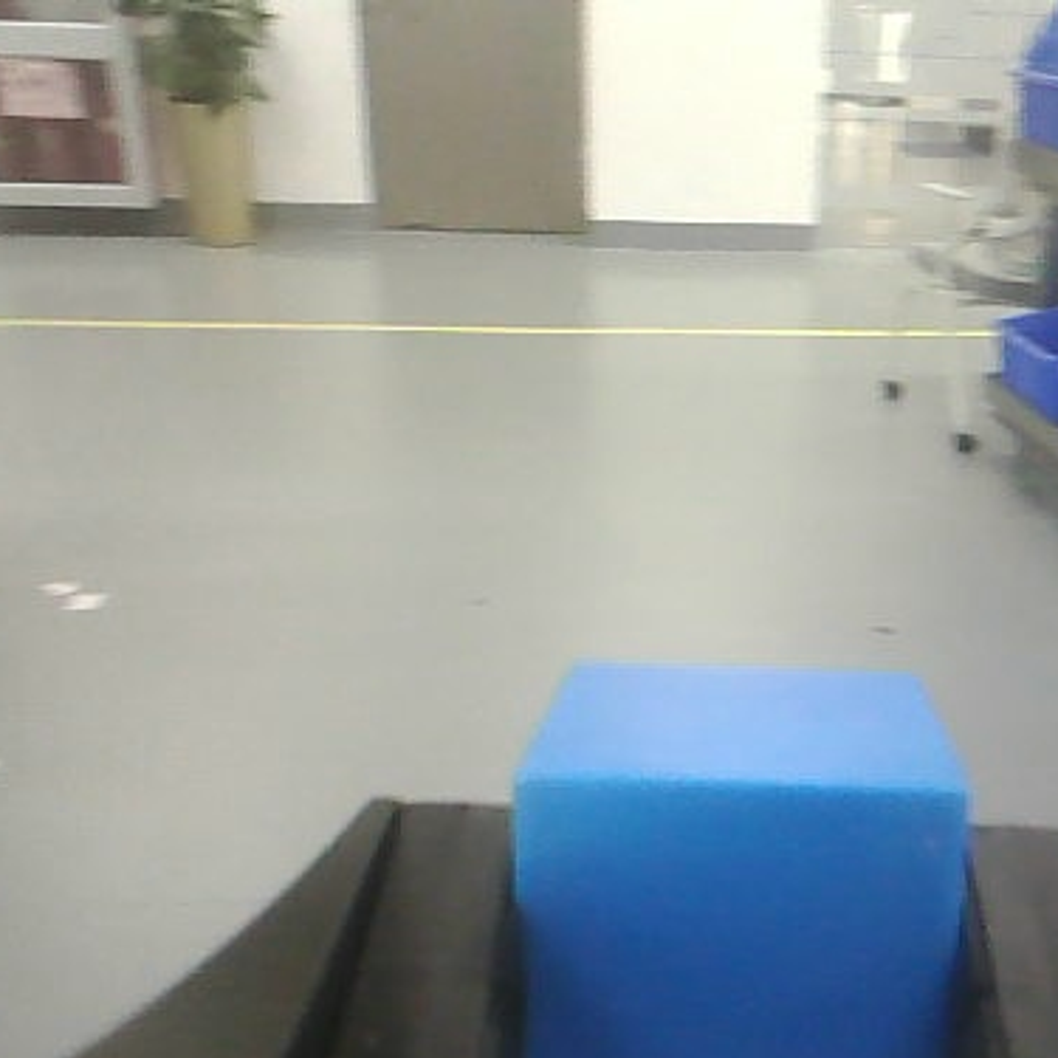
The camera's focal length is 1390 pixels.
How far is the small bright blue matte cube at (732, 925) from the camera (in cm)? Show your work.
Actual span ≈ 3.5 cm
Edge pixels: (519, 917), (962, 934)
Span in pixels = √((962 - 519)² + (934 - 917)²) = 443 px
Distance from the camera = focal length · actual span / span in pixels = 1390 · 3.5 / 443 = 11.0 cm
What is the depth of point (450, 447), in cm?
320.6
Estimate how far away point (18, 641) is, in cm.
226.4
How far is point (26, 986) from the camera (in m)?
1.535
